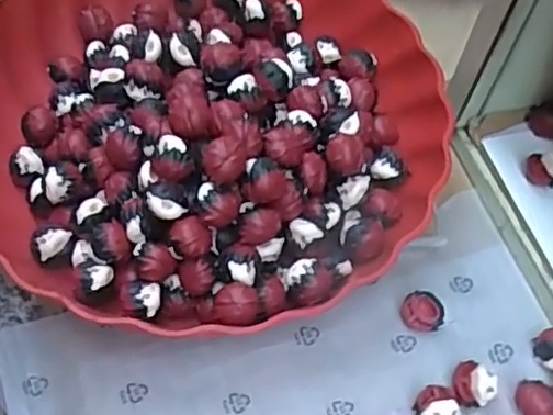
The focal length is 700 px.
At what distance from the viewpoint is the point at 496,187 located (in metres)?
0.376

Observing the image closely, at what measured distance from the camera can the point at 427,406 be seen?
1.010ft

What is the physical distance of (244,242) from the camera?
30.5 centimetres

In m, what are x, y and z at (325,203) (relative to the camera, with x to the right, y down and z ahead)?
(0.023, -0.001, 0.338)

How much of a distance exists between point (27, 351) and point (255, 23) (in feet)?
0.702

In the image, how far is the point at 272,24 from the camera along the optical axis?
0.405 metres

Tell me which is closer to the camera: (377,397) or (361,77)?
(377,397)

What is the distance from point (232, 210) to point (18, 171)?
4.98 inches

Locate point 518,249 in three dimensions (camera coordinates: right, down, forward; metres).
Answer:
(0.124, 0.023, 0.364)

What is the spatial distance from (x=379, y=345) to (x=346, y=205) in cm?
6.9

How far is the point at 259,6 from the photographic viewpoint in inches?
15.56

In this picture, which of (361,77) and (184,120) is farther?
(361,77)

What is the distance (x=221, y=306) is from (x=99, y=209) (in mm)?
79

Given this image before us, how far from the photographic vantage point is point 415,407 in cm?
31.2

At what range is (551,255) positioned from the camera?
350 mm

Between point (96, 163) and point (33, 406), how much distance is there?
0.117 metres

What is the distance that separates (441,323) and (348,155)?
0.091 metres

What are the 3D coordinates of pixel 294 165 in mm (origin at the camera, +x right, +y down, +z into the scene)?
(8, -18, 320)

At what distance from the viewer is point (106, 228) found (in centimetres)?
31.5

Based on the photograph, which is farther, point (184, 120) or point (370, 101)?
point (370, 101)

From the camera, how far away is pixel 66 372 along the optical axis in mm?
312
